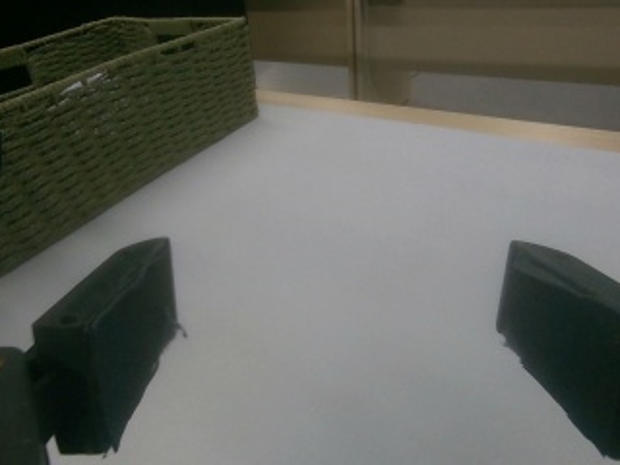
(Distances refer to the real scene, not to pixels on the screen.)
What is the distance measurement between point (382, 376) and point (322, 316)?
5.5 cm

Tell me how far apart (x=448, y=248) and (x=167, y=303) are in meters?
0.255

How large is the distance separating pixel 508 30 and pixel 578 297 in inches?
70.10

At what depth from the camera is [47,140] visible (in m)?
0.337

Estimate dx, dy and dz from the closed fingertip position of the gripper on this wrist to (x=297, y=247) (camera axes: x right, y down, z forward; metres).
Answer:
(-0.015, 0.003, 0.212)

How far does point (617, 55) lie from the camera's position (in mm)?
1419

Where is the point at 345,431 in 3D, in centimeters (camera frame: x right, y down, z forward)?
(1.7, 9.8, 20.7)

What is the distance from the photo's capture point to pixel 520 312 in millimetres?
87

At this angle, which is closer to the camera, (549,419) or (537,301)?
(537,301)

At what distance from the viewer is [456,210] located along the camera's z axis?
345 mm

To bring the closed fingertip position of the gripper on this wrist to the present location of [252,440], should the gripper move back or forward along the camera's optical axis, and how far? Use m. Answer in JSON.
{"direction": "forward", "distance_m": 0.094}

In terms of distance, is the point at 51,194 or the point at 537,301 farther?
the point at 51,194

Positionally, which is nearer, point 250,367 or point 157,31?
point 250,367

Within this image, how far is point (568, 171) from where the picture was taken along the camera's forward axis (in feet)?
1.232

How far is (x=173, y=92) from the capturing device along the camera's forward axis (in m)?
0.427

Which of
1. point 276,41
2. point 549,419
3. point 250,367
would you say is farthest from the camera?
point 276,41

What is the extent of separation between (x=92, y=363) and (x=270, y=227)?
0.941 feet

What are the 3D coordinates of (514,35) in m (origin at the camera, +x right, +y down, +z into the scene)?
(0.741, -0.714, 1.543)

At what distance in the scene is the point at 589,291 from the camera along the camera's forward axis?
0.235ft

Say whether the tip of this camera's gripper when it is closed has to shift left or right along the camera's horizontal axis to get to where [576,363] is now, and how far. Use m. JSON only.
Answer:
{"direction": "right", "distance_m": 0.041}

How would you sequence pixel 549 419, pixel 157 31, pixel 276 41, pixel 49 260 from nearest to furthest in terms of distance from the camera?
pixel 549 419 → pixel 49 260 → pixel 157 31 → pixel 276 41

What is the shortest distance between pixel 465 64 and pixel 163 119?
1.578 m

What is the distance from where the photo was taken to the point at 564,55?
1.498 meters

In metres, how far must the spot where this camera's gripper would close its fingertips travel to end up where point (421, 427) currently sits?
0.135

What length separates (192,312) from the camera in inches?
10.95

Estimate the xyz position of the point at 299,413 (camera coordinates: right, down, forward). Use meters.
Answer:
(-0.006, 0.093, 0.216)

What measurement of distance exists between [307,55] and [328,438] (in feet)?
6.381
